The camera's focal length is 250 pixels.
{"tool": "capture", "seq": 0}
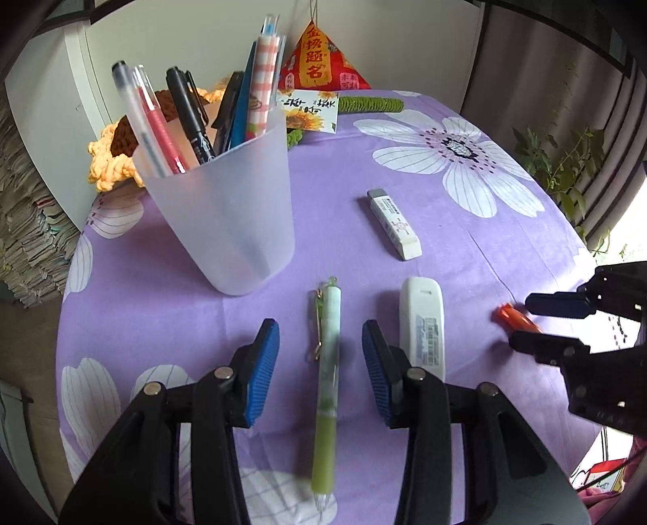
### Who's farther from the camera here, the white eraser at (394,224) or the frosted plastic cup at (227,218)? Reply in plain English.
Comparing how far the white eraser at (394,224) and the frosted plastic cup at (227,218) are from the camera, the farther is the white eraser.

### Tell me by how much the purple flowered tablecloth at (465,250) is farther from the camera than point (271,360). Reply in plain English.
The range offset of the purple flowered tablecloth at (465,250) beyond point (271,360) is 6.6 cm.

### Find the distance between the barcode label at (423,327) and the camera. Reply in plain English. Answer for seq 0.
The range from the camera to the barcode label at (423,327) is 12.1 cm.

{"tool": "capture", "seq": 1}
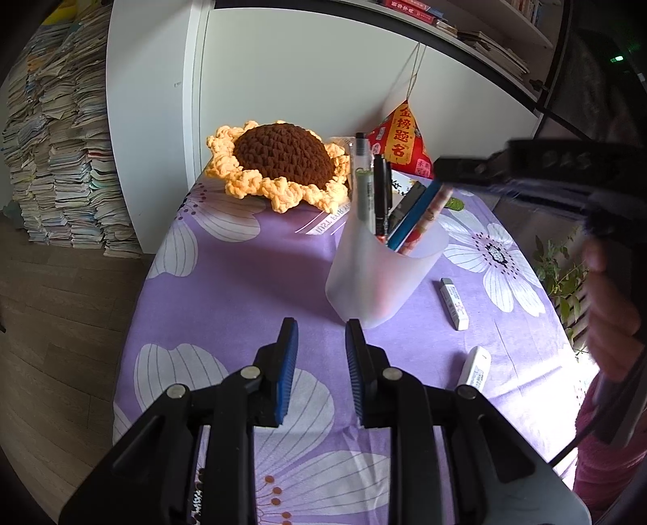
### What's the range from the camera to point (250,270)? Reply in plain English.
The distance from the camera to point (250,270) is 22.8 cm.

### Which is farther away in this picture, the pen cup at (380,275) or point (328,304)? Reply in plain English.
Of the pen cup at (380,275) and point (328,304), the one sitting further away is point (328,304).

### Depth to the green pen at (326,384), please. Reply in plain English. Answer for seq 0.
The image puts the green pen at (326,384) at a depth of 11.5 cm.

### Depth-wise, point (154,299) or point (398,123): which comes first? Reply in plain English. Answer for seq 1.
Of point (154,299) and point (398,123), the one in front from the camera's view is point (154,299).

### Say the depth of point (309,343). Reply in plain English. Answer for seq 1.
The depth of point (309,343) is 19.1 cm.

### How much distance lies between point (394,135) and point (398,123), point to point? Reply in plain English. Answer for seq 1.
The Euclidean distance from point (394,135) to point (398,123) measures 3.7 cm.

